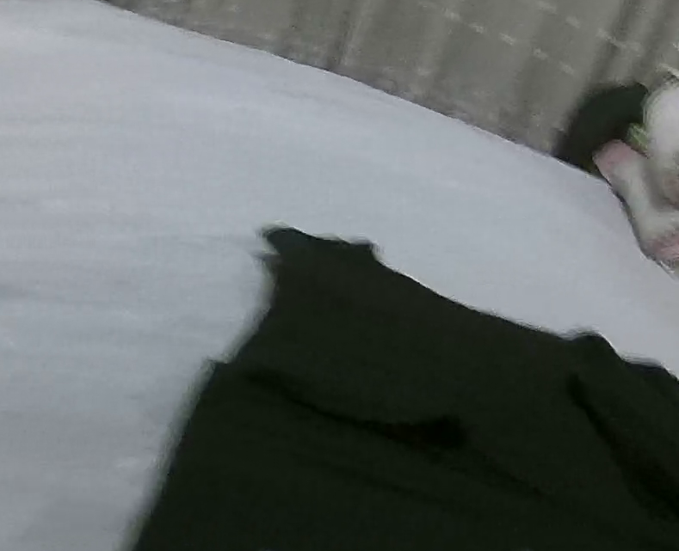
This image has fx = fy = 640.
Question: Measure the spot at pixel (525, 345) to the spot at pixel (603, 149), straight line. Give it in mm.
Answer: Approx. 1611 mm.

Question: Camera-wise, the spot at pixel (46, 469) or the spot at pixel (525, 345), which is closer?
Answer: The spot at pixel (46, 469).

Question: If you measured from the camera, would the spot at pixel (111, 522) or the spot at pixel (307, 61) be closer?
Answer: The spot at pixel (111, 522).

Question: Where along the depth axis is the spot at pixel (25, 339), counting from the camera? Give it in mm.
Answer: Approx. 266 mm.

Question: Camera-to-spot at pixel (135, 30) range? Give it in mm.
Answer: Approx. 1221 mm.

